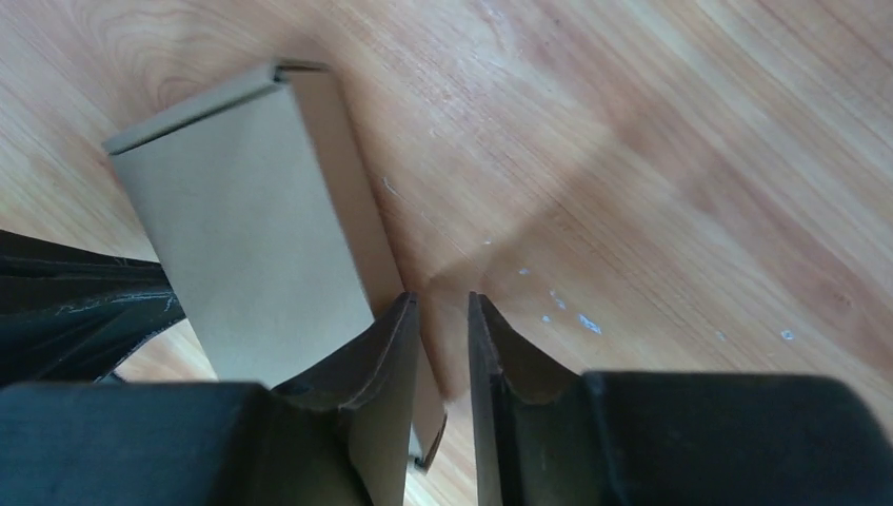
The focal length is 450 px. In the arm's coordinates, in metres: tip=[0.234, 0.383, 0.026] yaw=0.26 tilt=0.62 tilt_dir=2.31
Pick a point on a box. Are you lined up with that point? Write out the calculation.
Box: pixel (243, 176)
Spot straight below the gripper: (435, 290)
Error right in the picture ≈ -0.049 m
Error up in the picture ≈ 0.044 m
Picture right, in the arm's axes = (cos(yaw), sin(yaw)) = (cos(0.26), sin(0.26)) = (0.966, 0.257)
Picture up, in the arm's axes = (-sin(yaw), cos(yaw)) = (-0.257, 0.966)
Move = error right × picture right + error up × picture up = -0.049 × (0.966, 0.257) + 0.044 × (-0.257, 0.966) = (-0.059, 0.030) m
Goal = tip + move = (0.234, 0.383) + (-0.059, 0.030) = (0.175, 0.413) m
Length of the move = √((-0.059)² + 0.030²) = 0.066 m
Lined up (within 0.02 m)? 0.066 ≥ 0.02, so no
